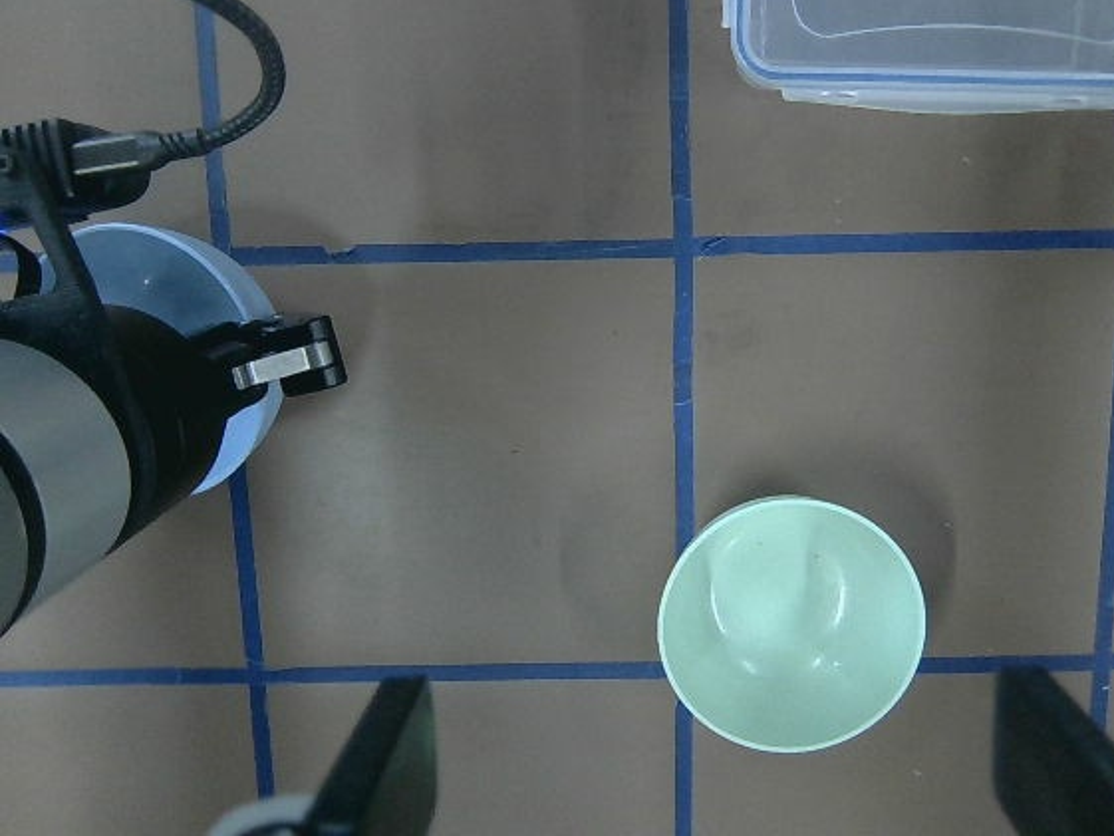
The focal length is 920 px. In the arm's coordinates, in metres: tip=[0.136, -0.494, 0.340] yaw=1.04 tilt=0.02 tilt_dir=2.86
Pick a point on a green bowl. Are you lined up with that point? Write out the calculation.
Green bowl: at (791, 616)
Spot straight below the gripper: (667, 408)
Offset right in the picture ≈ 0.067 m
Offset up in the picture ≈ -0.118 m
Picture right, in the arm's axes = (cos(yaw), sin(yaw)) = (cos(1.04), sin(1.04)) = (0.506, 0.862)
Picture up, in the arm's axes = (-sin(yaw), cos(yaw)) = (-0.862, 0.506)
Move = offset right · picture right + offset up · picture up = 0.067 · (0.506, 0.862) + (-0.118) · (-0.862, 0.506) = (0.136, -0.002) m
Goal = tip + move = (0.136, -0.494) + (0.136, -0.002) = (0.272, -0.496) m
Length of the move = √(0.136² + (-0.002)²) = 0.136 m
Lined up (within 0.02 m)? 0.136 ≥ 0.02, so no
